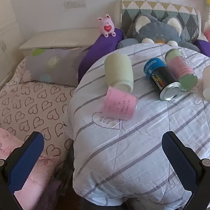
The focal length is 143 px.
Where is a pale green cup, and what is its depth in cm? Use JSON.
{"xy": [119, 72], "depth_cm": 34.9}
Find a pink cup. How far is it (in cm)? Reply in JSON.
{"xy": [120, 106], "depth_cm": 28.8}
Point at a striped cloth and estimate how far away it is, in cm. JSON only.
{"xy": [151, 147], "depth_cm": 26.0}
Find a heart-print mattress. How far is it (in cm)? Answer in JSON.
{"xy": [29, 101], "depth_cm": 101.5}
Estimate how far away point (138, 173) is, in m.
0.23
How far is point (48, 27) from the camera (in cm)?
156.1
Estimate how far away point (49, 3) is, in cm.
132.4
